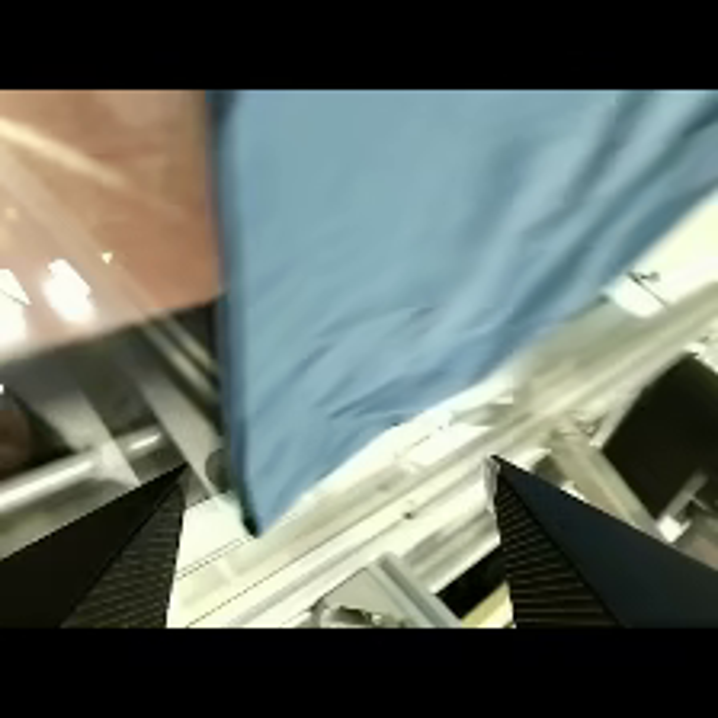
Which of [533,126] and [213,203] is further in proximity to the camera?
[533,126]

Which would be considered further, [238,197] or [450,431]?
[450,431]

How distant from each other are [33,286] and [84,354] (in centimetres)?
3.1

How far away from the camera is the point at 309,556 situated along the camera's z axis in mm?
352

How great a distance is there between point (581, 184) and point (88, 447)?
0.875 ft

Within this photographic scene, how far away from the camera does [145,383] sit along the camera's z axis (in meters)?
0.241

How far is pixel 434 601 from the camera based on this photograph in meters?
0.360

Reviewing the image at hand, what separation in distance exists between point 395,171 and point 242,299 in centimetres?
6.9

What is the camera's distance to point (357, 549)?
1.228 feet

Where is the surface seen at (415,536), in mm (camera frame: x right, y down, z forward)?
(43, 89, 415)

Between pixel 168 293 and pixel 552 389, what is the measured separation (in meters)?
0.327

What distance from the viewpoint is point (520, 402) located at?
0.464 meters

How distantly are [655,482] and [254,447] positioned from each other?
0.400 meters

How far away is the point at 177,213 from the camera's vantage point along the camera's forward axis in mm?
207

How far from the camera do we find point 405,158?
0.260 meters

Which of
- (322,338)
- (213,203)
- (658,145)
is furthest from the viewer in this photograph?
(658,145)

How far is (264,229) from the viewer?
0.759 feet

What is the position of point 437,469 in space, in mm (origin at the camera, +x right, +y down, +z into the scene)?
(57, 55, 428)

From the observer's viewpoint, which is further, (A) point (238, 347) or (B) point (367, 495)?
(B) point (367, 495)

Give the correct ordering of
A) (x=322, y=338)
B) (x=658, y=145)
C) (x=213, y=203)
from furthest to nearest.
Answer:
(x=658, y=145)
(x=322, y=338)
(x=213, y=203)

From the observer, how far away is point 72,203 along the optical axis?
183mm

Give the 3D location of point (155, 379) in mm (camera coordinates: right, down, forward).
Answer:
(-57, 3, 243)

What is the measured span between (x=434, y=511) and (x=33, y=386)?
10.52 inches
